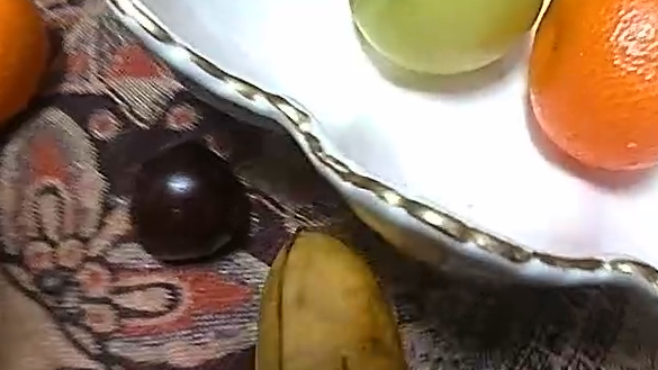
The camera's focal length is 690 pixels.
Q1. If I want a cropped picture showing the small dark fruit at <190, 207> without the large orange at <621, 50>, should I cut from the right or left side?
A1. right

Q2. If this photo were mirrored side-to-side, on which side of centre would the large orange at <621, 50> be: right or left?
A2. left

Q3. Suppose a robot must pull the small dark fruit at <190, 207>, not push it, so it ends up further off-centre in the image. Which side of the small dark fruit at <190, 207> should the gripper hold, left or right?
A3. left

